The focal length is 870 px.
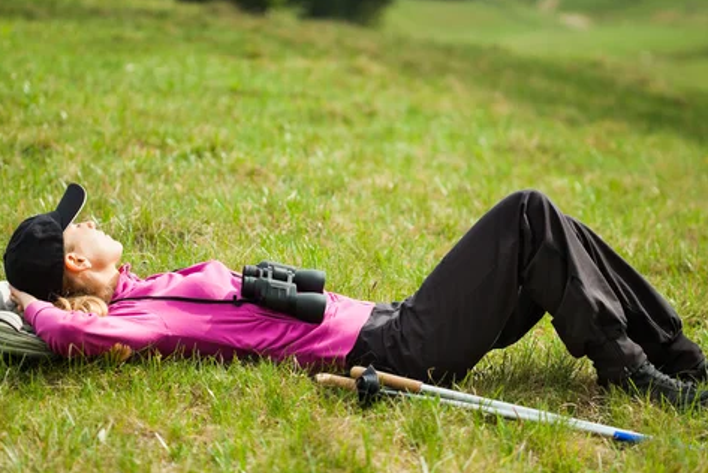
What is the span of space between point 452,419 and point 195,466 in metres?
1.20

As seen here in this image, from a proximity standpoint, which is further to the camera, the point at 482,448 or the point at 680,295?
the point at 680,295

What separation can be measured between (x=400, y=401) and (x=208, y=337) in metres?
1.02

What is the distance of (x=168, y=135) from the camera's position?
8.56 m

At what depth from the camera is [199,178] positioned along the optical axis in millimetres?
7527

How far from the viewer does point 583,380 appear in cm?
466

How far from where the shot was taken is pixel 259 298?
424cm

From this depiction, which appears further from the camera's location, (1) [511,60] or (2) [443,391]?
(1) [511,60]

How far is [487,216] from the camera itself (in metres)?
4.29

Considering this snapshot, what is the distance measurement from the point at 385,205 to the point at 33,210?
9.54 feet

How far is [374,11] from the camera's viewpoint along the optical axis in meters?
55.1

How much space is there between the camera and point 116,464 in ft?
11.3

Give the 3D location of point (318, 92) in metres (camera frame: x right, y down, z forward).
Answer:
(-0.52, -2.07, 12.49)

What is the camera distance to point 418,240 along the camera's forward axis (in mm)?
6830

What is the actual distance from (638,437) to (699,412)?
0.54 metres

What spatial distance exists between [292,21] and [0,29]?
38.0ft

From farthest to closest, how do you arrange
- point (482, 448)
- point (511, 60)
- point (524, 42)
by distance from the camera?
point (524, 42) > point (511, 60) > point (482, 448)

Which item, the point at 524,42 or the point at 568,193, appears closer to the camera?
the point at 568,193

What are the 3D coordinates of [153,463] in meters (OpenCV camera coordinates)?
(-0.81, 0.92, 3.49)

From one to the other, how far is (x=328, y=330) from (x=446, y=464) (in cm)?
111

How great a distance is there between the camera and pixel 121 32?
15203mm

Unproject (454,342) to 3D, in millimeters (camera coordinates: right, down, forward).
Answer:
(492, 518, 4265)

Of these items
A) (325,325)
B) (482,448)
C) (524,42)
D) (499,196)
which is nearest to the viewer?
(482,448)
